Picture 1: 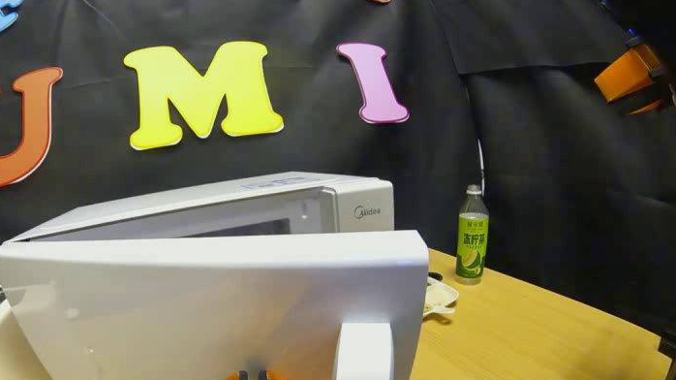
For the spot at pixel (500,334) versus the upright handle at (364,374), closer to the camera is the upright handle at (364,374).
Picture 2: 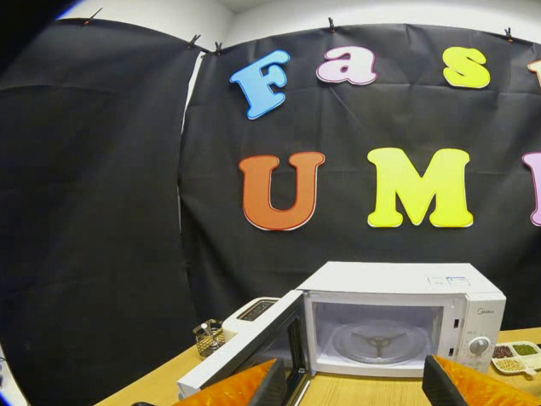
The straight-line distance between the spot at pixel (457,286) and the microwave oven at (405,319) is 0.251m.
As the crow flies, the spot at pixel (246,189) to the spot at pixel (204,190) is 0.168m.
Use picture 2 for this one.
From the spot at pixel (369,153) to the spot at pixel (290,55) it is 0.632m.
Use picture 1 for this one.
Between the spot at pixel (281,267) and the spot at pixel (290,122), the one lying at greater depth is the spot at pixel (290,122).
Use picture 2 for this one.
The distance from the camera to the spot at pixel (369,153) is 0.882m.
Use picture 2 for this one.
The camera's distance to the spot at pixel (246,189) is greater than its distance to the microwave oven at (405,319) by 0.419m.
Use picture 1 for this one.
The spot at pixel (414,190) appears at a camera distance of 0.922m.
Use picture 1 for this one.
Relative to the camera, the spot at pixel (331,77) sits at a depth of 0.810m.
